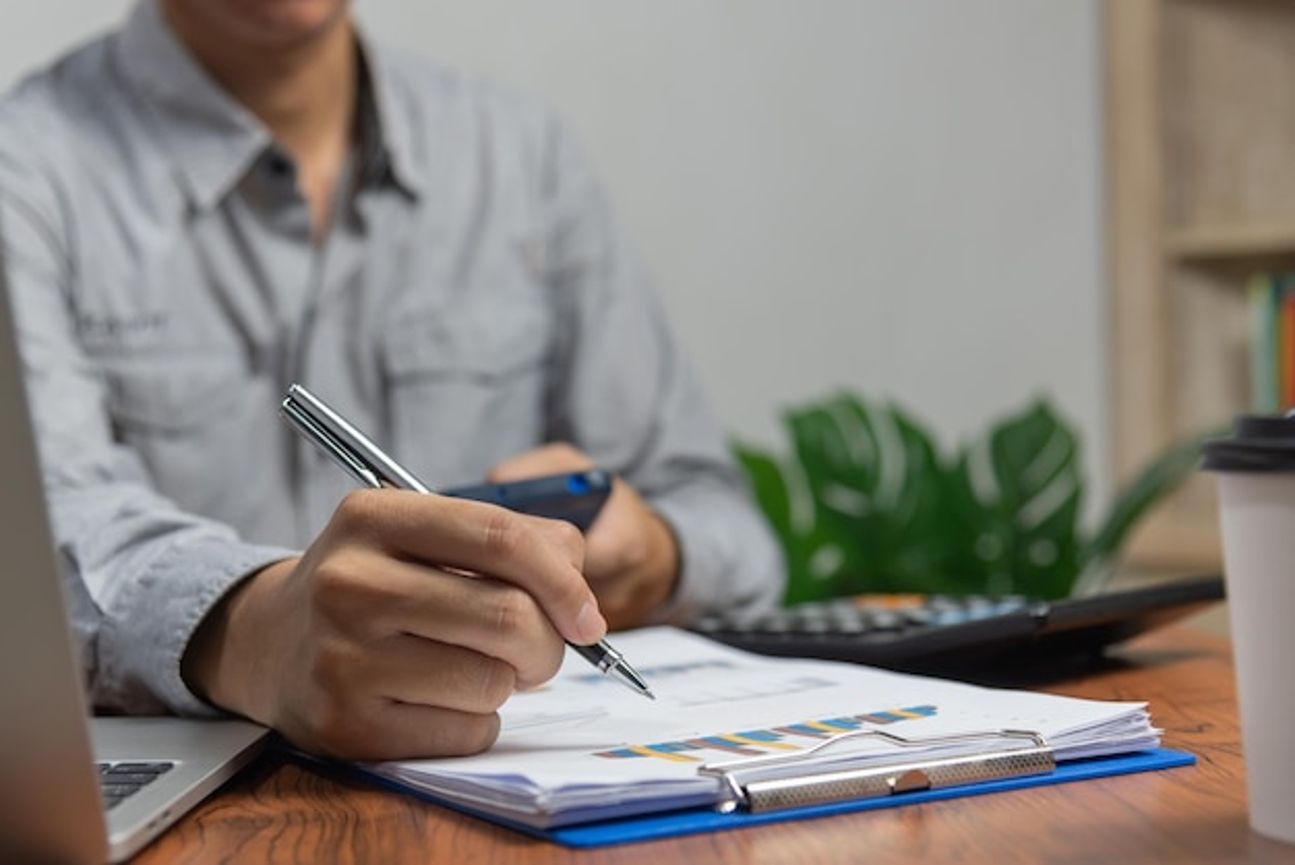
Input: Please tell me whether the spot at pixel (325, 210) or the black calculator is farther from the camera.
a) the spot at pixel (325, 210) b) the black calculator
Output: a
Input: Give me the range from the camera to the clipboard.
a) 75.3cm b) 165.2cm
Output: a
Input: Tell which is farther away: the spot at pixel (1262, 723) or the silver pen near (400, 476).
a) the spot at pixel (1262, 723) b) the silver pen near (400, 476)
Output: b
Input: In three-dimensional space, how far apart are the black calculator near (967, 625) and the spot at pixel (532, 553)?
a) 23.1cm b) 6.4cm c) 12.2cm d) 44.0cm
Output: a
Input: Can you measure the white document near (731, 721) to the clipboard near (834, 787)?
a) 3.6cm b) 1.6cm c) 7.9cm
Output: c
